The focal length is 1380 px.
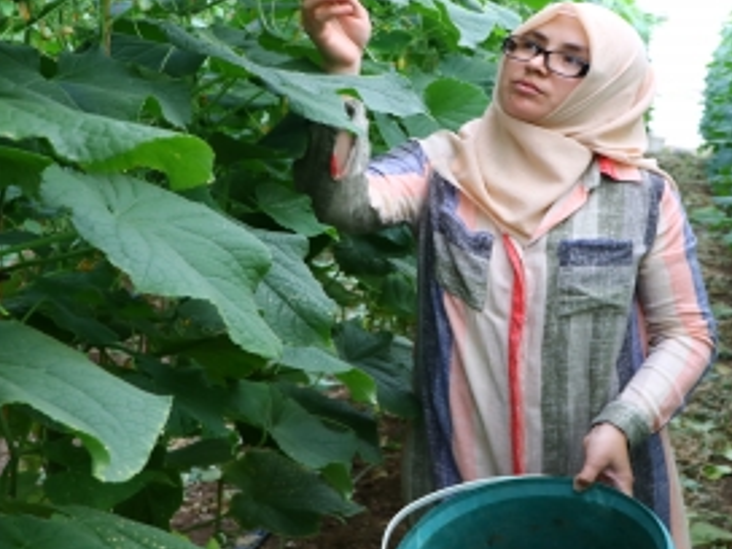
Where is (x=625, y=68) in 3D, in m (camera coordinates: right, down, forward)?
(0.46, -0.36, 2.40)

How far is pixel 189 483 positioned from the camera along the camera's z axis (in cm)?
401

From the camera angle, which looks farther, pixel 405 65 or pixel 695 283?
pixel 405 65

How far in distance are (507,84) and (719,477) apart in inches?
91.0

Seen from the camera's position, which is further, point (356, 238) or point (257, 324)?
point (356, 238)

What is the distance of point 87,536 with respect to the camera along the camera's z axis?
1.41m

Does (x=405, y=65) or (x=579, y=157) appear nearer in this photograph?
(x=579, y=157)

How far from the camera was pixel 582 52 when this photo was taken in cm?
238

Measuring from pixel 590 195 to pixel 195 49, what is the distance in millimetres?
809

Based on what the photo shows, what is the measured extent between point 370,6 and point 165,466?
4.78ft

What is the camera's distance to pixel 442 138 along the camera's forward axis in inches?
101

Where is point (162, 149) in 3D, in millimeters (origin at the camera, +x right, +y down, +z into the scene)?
(-183, -113, 1257)

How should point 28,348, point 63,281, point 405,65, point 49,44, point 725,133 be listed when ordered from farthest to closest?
point 725,133, point 405,65, point 49,44, point 63,281, point 28,348

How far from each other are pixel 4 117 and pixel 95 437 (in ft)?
0.90

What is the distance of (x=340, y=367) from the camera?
194 centimetres

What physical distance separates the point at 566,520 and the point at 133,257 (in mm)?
1263

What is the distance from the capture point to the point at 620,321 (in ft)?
7.87

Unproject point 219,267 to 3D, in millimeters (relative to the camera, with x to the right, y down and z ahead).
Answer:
(-145, -7, 1377)

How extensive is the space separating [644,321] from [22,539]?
139cm

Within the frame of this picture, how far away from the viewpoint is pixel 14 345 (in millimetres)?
1283

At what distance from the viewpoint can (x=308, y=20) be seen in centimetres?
218

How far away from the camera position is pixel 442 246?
96.0 inches

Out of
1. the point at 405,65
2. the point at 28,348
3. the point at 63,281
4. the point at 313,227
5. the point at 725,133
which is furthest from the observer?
the point at 725,133
